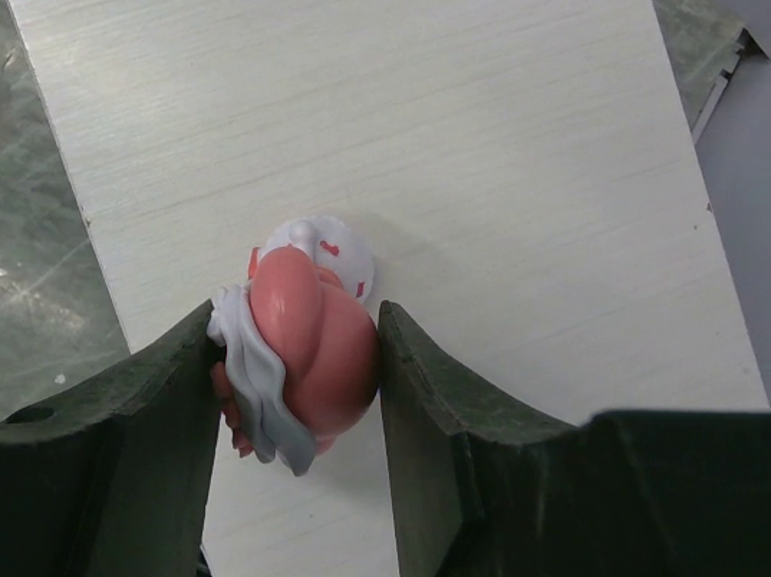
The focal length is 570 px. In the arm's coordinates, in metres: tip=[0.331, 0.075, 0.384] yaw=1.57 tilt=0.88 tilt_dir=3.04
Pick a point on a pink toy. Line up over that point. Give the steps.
Pink toy: at (313, 350)
Spot straight below the gripper: (302, 313)
Offset right in the picture ≈ 0.001 m
Offset up in the picture ≈ -0.005 m
Picture right, in the arm's axes = (cos(yaw), sin(yaw)) = (cos(1.57), sin(1.57)) = (0.001, 1.000)
Picture up, in the arm's axes = (-sin(yaw), cos(yaw)) = (-1.000, 0.001)
Move = offset right × picture right + offset up × picture up = 0.001 × (0.001, 1.000) + (-0.005) × (-1.000, 0.001) = (0.005, 0.001) m
Goal = tip + move = (0.331, 0.075) + (0.005, 0.001) = (0.336, 0.076) m
Distance to move = √(0.005² + 0.001²) = 0.005 m
Lined up already (within 0.02 m)? 0.005 < 0.02, so yes
